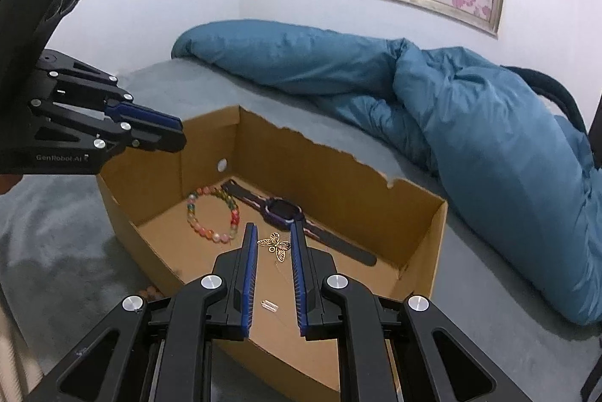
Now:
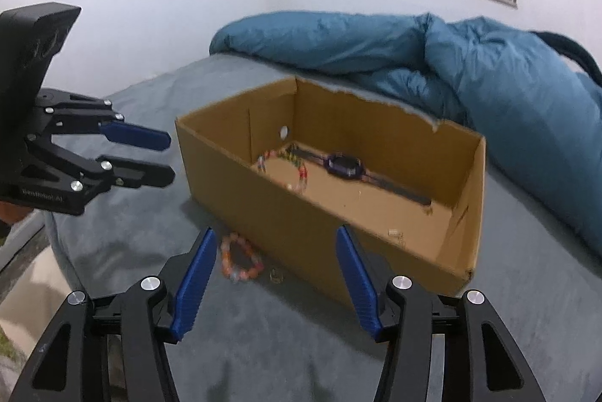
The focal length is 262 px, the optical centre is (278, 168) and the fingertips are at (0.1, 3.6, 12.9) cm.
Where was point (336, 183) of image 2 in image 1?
[271, 232]
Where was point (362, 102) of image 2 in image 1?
[309, 144]
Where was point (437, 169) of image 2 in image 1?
[387, 227]
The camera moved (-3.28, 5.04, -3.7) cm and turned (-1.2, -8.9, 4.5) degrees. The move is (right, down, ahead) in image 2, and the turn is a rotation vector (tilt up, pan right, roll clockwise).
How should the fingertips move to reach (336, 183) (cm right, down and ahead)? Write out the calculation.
Same point in image 1: (271, 232)
Lens distortion: small
Corrected for the turn = (271, 232) rotated by (1.2, 8.9, -4.5) degrees = (317, 226)
Disparity in y = 226 - 183 = 43 px
Pixels from centre = 226 - 168 = 58 px
Depth = (focal length * move down - pixels from centre * move ahead) / disparity = (262 * 5.04 - 58 * (-3.7)) / 43 = (1320.48 - (-214.6)) / 43 = 1535.08 / 43 = 35.7 cm
Right of the camera ≈ 8.1 cm
Down from the camera ≈ 2.1 cm
Offset = (right, down, depth) - fingertips = (8.1, 2.1, 35.7) - (0.1, 3.6, 12.9) = (8.0, -1.5, 22.8) cm
Would the fingertips close on that exact spot? no
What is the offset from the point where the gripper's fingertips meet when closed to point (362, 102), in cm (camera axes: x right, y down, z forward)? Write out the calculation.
Same point in image 1: (309, 144)
Lens distortion: too large to triangulate
Depth by eye ≈ 33.6 cm
Right of the camera ≈ 11.5 cm
Down from the camera ≈ -8.9 cm
Offset = (right, down, depth) - fingertips = (11.5, -8.9, 33.6) - (0.1, 3.6, 12.9) = (11.4, -12.5, 20.7) cm
Would the fingertips close on that exact spot? no
